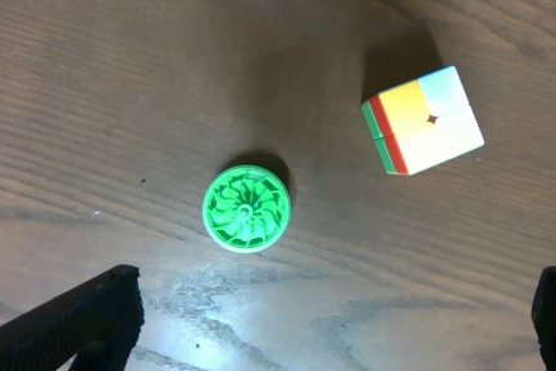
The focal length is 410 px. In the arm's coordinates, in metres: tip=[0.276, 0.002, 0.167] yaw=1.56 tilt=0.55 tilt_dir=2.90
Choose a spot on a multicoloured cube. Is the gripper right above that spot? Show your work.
Multicoloured cube: pixel (420, 118)
Going straight down, the gripper lands at: (291, 215)
Gap right in the image ≈ 0.069 m
Gap up in the image ≈ 0.058 m
Image right, in the arm's axes = (cos(yaw), sin(yaw)) = (cos(1.56), sin(1.56)) = (0.011, 1.000)
Image up, in the arm's axes = (-sin(yaw), cos(yaw)) = (-1.000, 0.011)
Move = gap right * image right + gap up * image up = 0.069 * (0.011, 1.000) + 0.058 * (-1.000, 0.011) = (-0.057, 0.070) m
Goal = tip + move = (0.276, 0.002) + (-0.057, 0.070) = (0.219, 0.072) m
Length of the move = sqrt((-0.057)^2 + 0.070^2) = 0.090 m
Lined up (within 0.02 m)? 0.090 >= 0.02, so no
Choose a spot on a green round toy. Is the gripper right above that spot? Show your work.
Green round toy: pixel (245, 206)
Going straight down, the gripper lands at: (291, 215)
Gap right in the image ≈ -0.027 m
Gap up in the image ≈ 0.008 m
Image right, in the arm's axes = (cos(yaw), sin(yaw)) = (cos(1.56), sin(1.56)) = (0.011, 1.000)
Image up, in the arm's axes = (-sin(yaw), cos(yaw)) = (-1.000, 0.011)
Move = gap right * image right + gap up * image up = -0.027 * (0.011, 1.000) + 0.008 * (-1.000, 0.011) = (-0.008, -0.027) m
Goal = tip + move = (0.276, 0.002) + (-0.008, -0.027) = (0.268, -0.025) m
Length of the move = sqrt((-0.008)^2 + (-0.027)^2) = 0.028 m
Lined up (within 0.02 m)? 0.028 >= 0.02, so no
